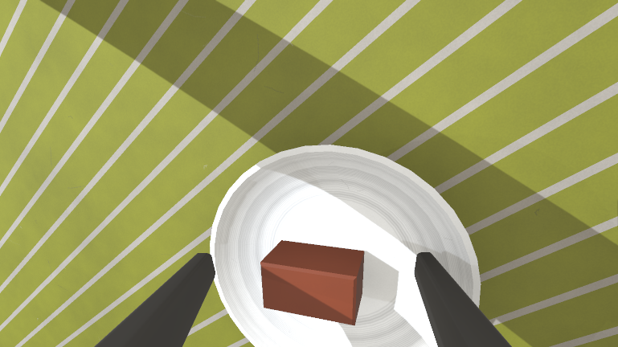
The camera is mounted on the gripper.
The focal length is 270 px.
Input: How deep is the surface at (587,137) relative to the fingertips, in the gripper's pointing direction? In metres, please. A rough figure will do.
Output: 0.01m
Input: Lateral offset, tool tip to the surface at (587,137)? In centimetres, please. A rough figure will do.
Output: right 12cm
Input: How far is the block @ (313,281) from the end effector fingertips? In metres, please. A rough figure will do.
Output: 0.01m
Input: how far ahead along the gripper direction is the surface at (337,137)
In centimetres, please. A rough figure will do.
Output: 4cm
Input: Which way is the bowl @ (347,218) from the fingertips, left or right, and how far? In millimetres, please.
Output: right 18mm
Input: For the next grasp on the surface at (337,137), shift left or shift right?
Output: right
